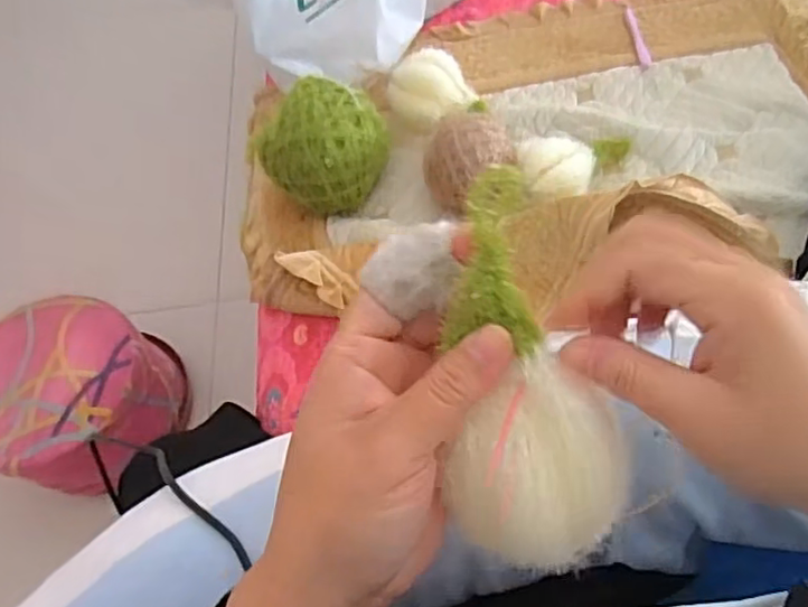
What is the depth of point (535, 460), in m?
0.238
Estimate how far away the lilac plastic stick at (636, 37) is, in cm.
82.7
